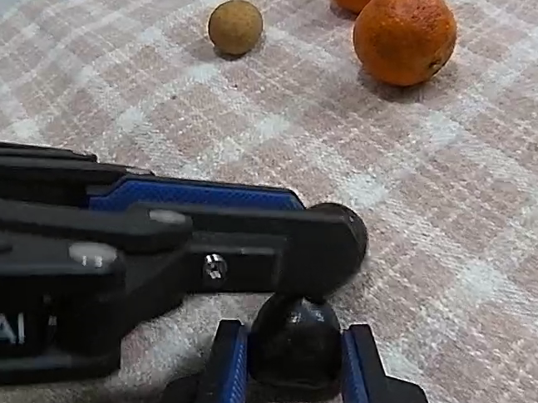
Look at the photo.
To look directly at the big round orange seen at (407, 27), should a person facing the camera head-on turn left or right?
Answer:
left
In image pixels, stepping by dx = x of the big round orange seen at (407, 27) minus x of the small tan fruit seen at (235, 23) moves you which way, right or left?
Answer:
right
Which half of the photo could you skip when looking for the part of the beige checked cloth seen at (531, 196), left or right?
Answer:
left
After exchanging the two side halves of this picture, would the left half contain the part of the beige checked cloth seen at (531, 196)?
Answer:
yes
